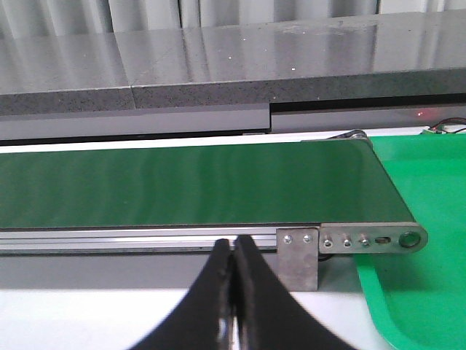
The Euclidean distance from the gripper fingertips to the green tray at (415, 292) is 25.4 centimeters.
